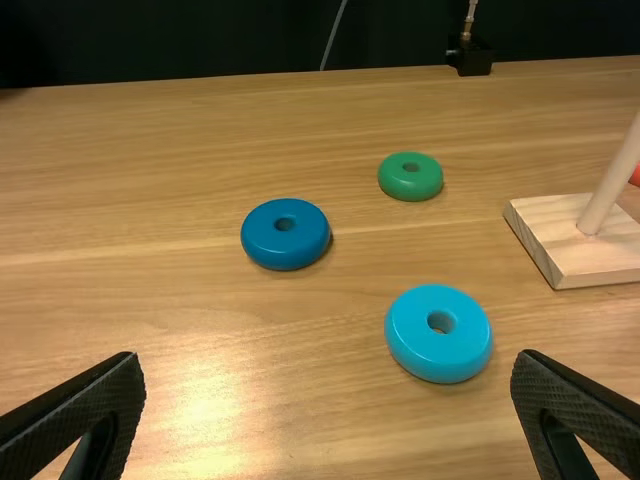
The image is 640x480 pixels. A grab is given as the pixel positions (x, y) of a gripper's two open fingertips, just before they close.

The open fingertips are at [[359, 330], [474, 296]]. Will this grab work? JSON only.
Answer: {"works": true}

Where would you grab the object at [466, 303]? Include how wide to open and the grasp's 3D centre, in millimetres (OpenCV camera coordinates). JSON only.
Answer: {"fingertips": [[370, 314], [507, 366]], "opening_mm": 84, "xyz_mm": [67, 61, 235]}

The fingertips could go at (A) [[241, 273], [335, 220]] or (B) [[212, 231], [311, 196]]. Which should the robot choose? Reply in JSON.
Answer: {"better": "A", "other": "slips"}

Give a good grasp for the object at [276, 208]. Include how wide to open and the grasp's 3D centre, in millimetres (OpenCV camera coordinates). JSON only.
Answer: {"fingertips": [[228, 245], [343, 233]], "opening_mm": 88, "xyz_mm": [-28, 1, 302]}

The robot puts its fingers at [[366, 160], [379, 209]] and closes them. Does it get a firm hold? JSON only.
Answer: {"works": false, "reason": "slips"}

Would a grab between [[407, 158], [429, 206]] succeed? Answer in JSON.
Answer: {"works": true}

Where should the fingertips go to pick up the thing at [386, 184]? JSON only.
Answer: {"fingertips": [[366, 175], [453, 187]]}

